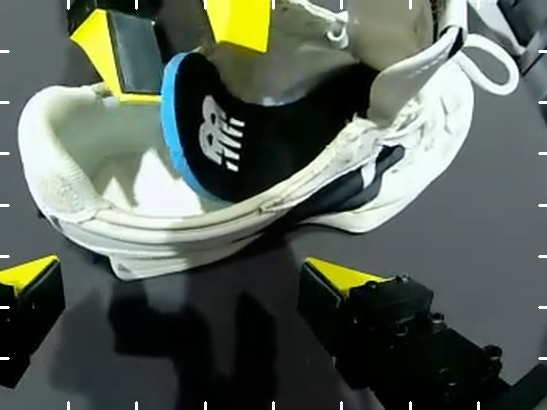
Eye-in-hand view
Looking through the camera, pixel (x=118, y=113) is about 4.9 inches away.
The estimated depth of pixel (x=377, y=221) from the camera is 8.4 inches.
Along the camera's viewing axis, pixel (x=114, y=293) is 7.1 inches out.
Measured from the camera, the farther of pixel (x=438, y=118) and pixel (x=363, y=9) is pixel (x=438, y=118).
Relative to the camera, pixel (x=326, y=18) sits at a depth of 5.0 inches.
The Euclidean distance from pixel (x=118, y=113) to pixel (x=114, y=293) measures 4.6 inches.
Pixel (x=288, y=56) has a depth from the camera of 5.8 inches.
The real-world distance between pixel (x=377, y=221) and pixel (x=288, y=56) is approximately 4.8 inches.
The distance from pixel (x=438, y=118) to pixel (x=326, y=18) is 4.0 inches.
